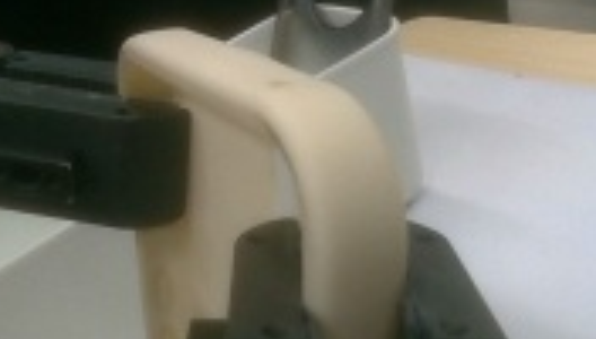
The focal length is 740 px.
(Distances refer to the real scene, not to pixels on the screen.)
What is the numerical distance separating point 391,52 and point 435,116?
0.122 m

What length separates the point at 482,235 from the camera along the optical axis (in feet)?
1.154

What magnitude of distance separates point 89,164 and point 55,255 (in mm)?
166

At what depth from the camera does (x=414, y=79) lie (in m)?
0.516

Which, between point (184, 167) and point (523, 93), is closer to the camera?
point (184, 167)

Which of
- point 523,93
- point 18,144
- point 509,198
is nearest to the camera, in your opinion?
point 18,144

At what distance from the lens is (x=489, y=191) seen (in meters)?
0.379

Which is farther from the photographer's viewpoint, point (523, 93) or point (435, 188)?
point (523, 93)

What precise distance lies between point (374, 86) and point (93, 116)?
0.769 ft

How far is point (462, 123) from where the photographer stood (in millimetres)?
447

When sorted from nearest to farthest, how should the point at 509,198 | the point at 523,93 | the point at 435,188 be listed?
the point at 509,198
the point at 435,188
the point at 523,93

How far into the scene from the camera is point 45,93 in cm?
13.2

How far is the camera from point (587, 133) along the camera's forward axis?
39.9 centimetres

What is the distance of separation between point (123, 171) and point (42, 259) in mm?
167

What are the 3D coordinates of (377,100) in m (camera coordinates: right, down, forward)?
(0.037, -0.032, 0.350)

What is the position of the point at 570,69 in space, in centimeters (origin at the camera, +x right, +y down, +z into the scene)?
(18.3, -6.6, 51.0)

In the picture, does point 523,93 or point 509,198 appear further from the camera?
point 523,93

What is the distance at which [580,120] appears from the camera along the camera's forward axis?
1.349 ft

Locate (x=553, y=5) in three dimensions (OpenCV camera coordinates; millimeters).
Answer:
(749, -479, 2238)

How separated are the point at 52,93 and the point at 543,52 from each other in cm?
47.4

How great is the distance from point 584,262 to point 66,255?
8.50 inches

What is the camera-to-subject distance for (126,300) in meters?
0.304

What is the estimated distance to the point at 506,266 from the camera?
1.084 feet
